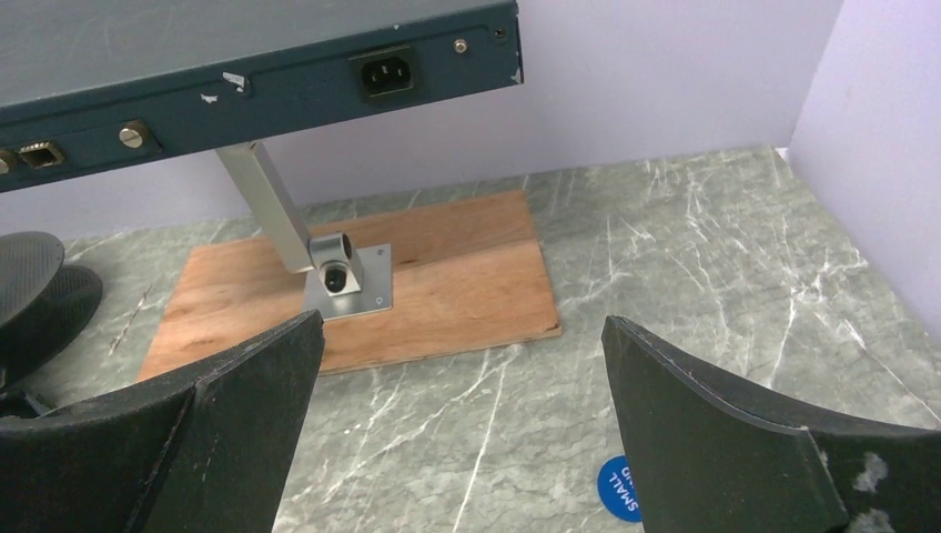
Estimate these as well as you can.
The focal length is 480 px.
Query: Left or right of the claw is the blue disc?
Result: Right
Query: distance camera the blue disc
Result: 37.6 centimetres
Query: How far away does the wooden board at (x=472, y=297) sit from the point where this was shot?
Result: 51.2 centimetres
